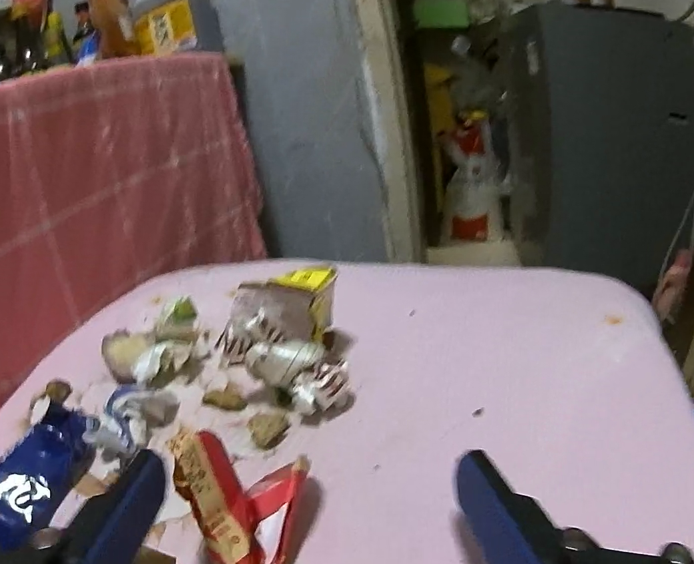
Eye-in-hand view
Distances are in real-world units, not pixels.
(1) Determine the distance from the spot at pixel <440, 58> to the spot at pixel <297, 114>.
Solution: Best guess: 1079 mm.
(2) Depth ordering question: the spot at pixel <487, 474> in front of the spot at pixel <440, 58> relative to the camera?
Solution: Yes.
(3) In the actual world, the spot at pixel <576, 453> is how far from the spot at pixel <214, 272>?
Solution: Roughly 311 mm in a straight line.
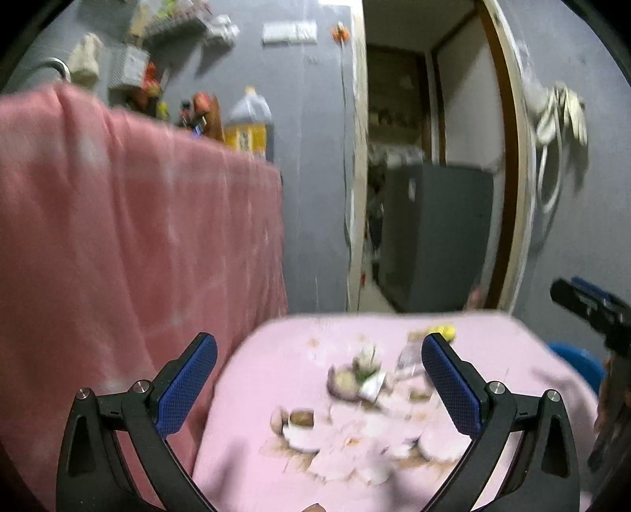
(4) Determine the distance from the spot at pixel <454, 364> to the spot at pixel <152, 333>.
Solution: Best guess: 165 mm.
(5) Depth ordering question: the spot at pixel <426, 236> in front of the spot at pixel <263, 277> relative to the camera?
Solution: No.
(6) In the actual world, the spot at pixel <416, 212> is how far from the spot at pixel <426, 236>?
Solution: Roughly 130 mm in a straight line.
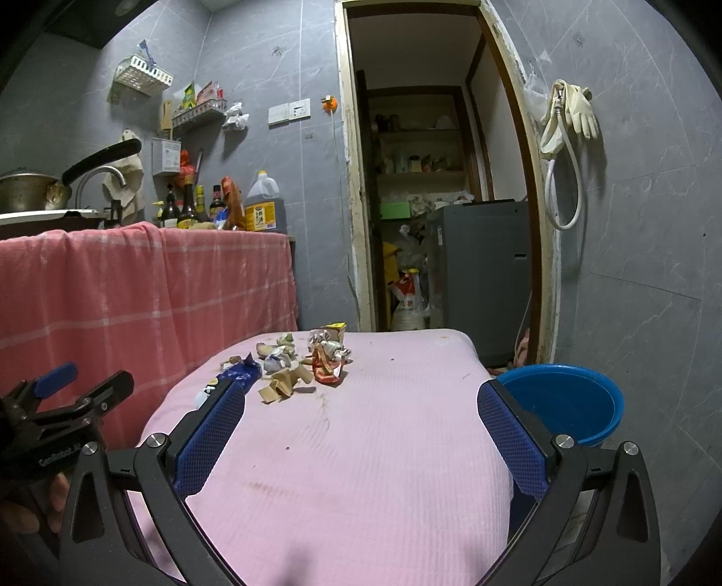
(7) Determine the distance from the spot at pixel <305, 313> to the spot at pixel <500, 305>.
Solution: Best guess: 935 mm.
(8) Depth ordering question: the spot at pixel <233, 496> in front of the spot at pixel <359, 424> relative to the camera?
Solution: Yes.
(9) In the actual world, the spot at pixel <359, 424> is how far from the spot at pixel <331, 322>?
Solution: Roughly 751 mm in a straight line.
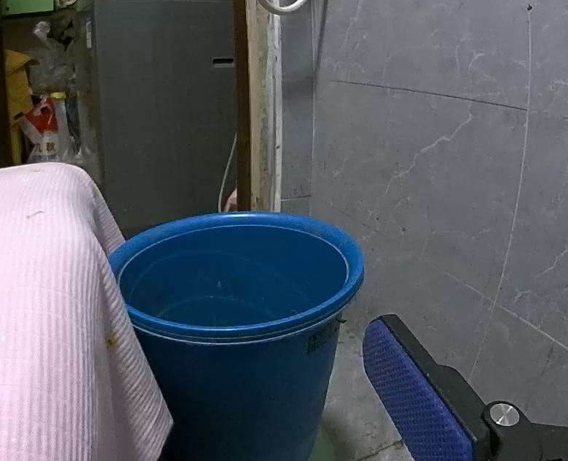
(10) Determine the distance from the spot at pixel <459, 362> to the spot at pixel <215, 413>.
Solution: Best guess: 529 mm.
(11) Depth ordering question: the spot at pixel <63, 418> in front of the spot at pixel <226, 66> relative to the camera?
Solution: Yes.
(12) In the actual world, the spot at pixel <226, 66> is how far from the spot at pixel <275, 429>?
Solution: Roughly 1178 mm in a straight line.
